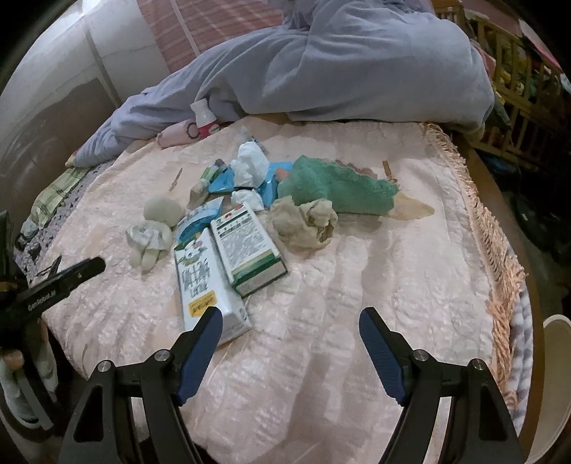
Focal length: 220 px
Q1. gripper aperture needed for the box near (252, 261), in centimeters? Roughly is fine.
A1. I'd say 5 centimeters.

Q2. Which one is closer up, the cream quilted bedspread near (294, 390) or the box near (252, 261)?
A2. It's the cream quilted bedspread.

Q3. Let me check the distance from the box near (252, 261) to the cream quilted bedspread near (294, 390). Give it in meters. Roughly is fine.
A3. Looks like 0.11 meters.

